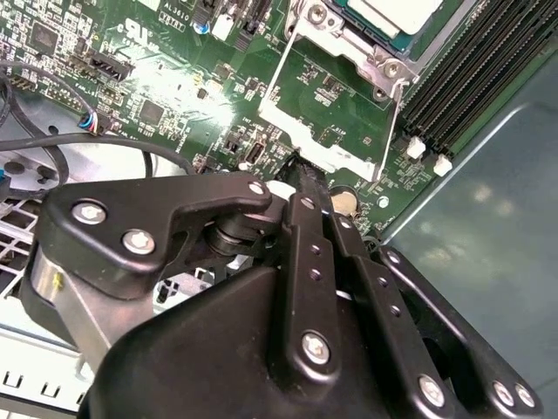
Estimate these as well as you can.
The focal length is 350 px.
<question>Say which is nearer to the lens: the surface at (203, 256) or the surface at (511, 250).</question>
<answer>the surface at (203, 256)</answer>
<question>What's the 3D distance the surface at (54, 184) to the surface at (245, 305)?</question>
<answer>approximately 20.9 centimeters</answer>
<question>Let me know whether the surface at (230, 154) is farther from the camera than 8.7 centimeters.</question>
<answer>yes</answer>
